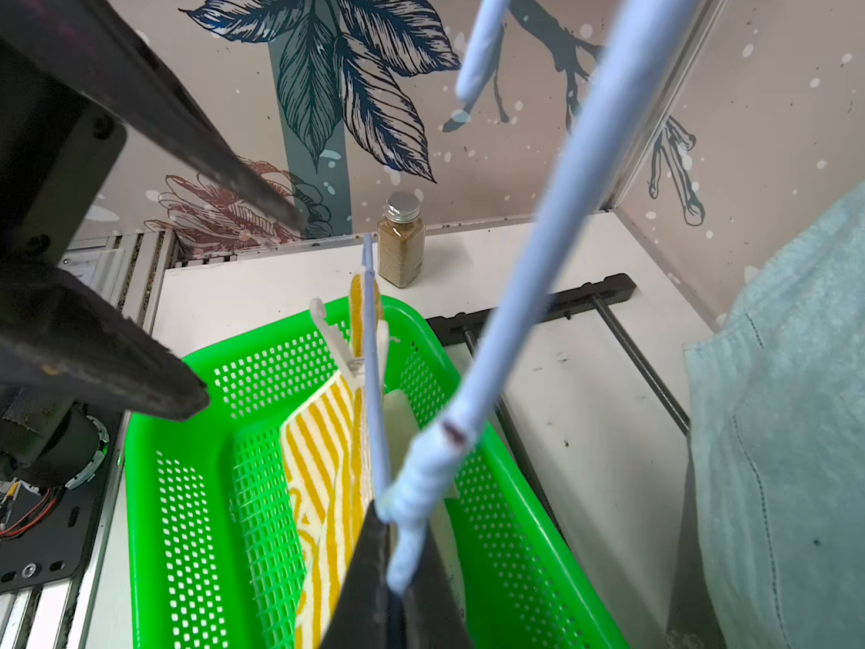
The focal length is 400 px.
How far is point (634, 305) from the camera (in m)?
0.542
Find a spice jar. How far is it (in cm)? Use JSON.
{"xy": [399, 238], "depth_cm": 48.7}
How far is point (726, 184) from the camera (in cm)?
52.7
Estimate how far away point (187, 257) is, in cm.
63.9
